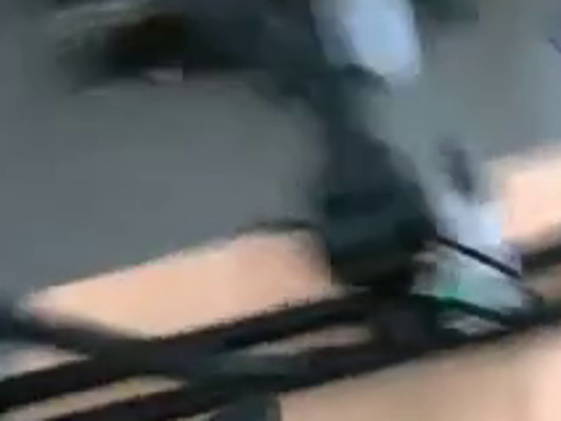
Between the surface at <35, 358> and the surface at <509, 316>, the one lying at greater depth is the surface at <35, 358>.
A straight line from the surface at <509, 316> to the surface at <35, 358> would be 38.9cm long.
From the viewpoint of this photo, the surface at <191, 191> is 205.8cm away.
